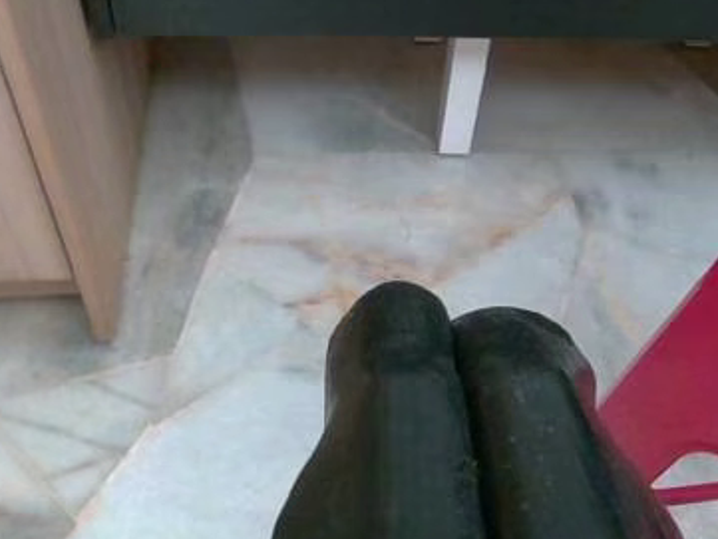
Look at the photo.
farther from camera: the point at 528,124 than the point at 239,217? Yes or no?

Yes.

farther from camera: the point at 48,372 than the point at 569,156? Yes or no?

No.

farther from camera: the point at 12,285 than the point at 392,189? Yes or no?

No.

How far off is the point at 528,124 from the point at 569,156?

I get 0.072 m.

